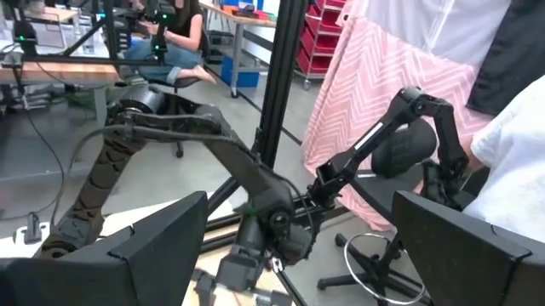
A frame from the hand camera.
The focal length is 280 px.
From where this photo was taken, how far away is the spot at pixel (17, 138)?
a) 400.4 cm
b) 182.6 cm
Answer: b) 182.6 cm
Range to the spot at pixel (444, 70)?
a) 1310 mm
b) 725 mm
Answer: a) 1310 mm
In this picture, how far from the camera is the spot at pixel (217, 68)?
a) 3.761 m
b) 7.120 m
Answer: a) 3.761 m
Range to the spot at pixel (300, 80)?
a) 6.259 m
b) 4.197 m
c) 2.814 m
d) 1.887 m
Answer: b) 4.197 m
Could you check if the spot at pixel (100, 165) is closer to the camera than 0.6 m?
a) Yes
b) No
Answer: a) Yes
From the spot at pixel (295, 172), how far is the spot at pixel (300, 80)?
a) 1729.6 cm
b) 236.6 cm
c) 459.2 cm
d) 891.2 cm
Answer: b) 236.6 cm
